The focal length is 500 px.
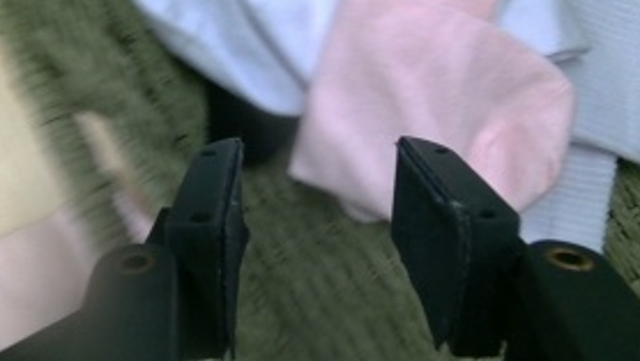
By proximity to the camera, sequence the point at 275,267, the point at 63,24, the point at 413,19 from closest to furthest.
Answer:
the point at 63,24
the point at 413,19
the point at 275,267

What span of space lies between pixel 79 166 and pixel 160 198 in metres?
0.05

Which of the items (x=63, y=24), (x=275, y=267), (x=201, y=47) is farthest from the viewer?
(x=275, y=267)

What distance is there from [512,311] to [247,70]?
15.1 cm

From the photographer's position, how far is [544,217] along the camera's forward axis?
0.670ft

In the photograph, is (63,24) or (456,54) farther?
(456,54)

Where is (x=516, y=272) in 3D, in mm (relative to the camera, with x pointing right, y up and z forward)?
(28, -13, 76)

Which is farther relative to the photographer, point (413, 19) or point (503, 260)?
point (413, 19)

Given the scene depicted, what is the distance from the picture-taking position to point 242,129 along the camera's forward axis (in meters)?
0.21

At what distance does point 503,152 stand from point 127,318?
155 mm

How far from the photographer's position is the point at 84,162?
0.11 m

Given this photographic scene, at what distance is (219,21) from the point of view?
20.5 centimetres

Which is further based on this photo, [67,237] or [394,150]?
[67,237]

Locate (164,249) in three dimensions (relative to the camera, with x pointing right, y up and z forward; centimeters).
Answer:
(-2.3, -1.0, 7.3)

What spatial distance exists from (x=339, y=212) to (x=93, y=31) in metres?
0.12

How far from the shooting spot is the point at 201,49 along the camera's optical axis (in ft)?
0.65

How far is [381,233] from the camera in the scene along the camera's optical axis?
0.711 ft

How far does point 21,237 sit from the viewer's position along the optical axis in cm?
22.0

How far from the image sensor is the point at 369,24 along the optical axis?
0.582 ft

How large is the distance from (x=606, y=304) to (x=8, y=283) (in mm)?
228

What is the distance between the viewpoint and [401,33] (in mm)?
176

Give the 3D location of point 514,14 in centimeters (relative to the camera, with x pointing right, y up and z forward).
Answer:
(7.2, 6.2, 18.8)

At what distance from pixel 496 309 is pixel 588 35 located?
0.17 meters
